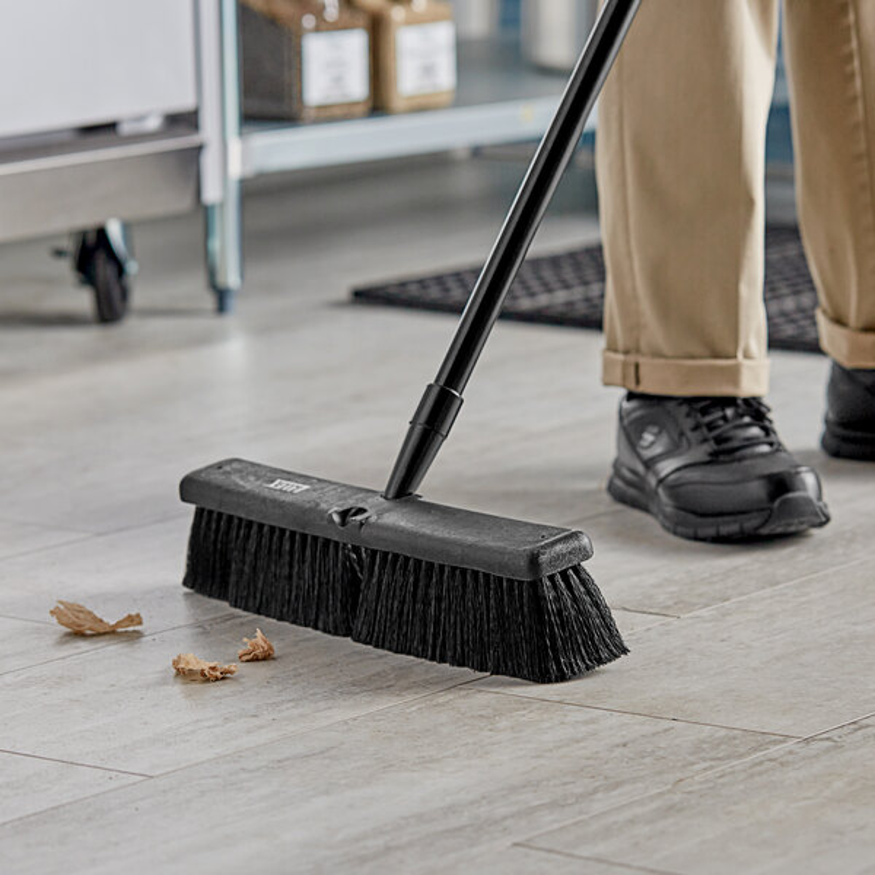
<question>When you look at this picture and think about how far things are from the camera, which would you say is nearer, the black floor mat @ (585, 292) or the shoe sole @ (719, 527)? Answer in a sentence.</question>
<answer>Of the black floor mat @ (585, 292) and the shoe sole @ (719, 527), the one in front from the camera's view is the shoe sole.</answer>
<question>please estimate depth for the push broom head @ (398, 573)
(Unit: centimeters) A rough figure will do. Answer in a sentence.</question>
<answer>In camera coordinates, the push broom head @ (398, 573) has a depth of 252cm.</answer>
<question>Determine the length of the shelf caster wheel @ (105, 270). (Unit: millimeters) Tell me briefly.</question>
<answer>At its longest, the shelf caster wheel @ (105, 270) measures roughly 137mm.</answer>
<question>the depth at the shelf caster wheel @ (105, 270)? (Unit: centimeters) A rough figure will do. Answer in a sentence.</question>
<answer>Relative to the camera, the shelf caster wheel @ (105, 270) sits at a depth of 416cm.</answer>
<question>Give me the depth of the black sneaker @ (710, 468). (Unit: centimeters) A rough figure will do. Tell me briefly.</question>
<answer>The black sneaker @ (710, 468) is at a depth of 292cm.</answer>
